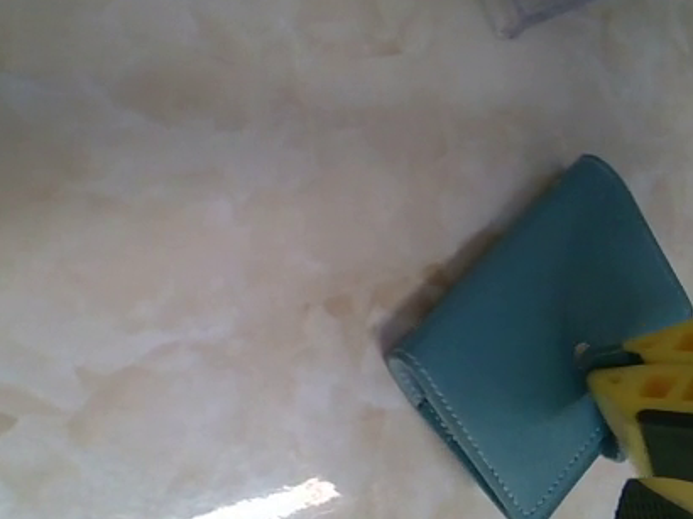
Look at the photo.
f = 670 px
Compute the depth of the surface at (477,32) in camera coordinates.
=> Roughly 0.216 m
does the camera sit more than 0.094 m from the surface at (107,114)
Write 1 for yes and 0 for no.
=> 1
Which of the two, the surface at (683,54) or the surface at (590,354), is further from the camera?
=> The surface at (683,54)
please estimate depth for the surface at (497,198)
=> Roughly 0.226 m
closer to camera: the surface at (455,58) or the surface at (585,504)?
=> The surface at (455,58)
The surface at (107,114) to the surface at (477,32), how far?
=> Roughly 0.123 m
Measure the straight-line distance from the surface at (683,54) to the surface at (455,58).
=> Roughly 0.126 m
